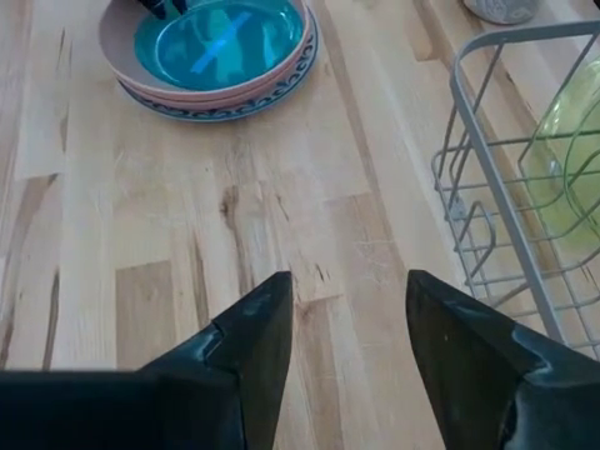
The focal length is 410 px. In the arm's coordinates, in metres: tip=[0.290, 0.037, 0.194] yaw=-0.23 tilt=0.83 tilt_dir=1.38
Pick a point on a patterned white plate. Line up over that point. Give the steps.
Patterned white plate: pixel (218, 113)
Where the gripper would land: (336, 378)
Error right in the image ~ -0.102 m
Error up in the image ~ 0.223 m
Image right, in the arm's axes = (cos(yaw), sin(yaw)) = (cos(-0.23), sin(-0.23)) = (0.974, -0.228)
Image up, in the arm's axes = (-sin(yaw), cos(yaw)) = (0.228, 0.974)
Move = error right * image right + error up * image up = -0.102 * (0.974, -0.228) + 0.223 * (0.228, 0.974) = (-0.049, 0.240) m
Goal = tip + move = (0.290, 0.037) + (-0.049, 0.240) = (0.241, 0.277) m
Distance to move = sqrt((-0.049)**2 + 0.240**2) = 0.245 m
Lined up already (within 0.02 m)? 0.245 >= 0.02, so no
